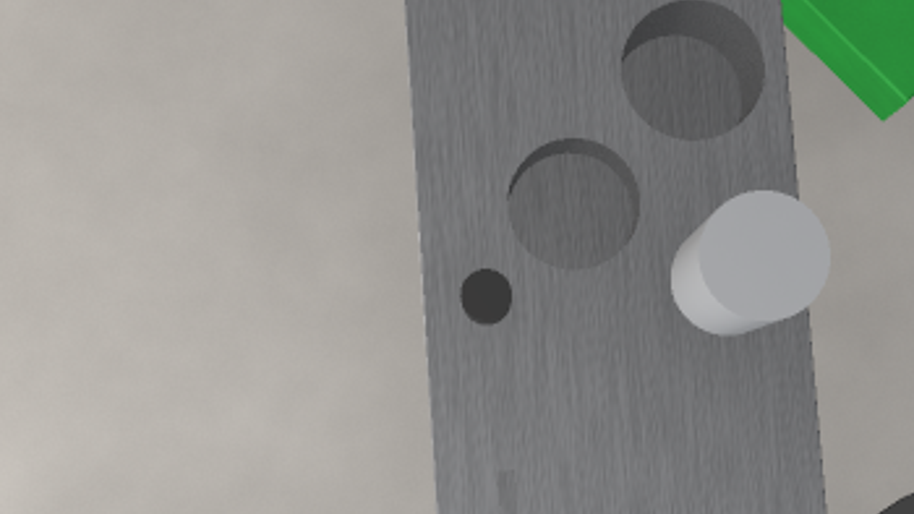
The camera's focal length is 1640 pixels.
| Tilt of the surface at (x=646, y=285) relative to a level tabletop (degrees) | 0 |
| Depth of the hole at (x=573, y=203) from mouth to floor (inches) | 1 |
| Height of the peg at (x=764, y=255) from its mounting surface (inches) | 2 |
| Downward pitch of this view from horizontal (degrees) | 84 |
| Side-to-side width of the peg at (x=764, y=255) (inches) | 1 |
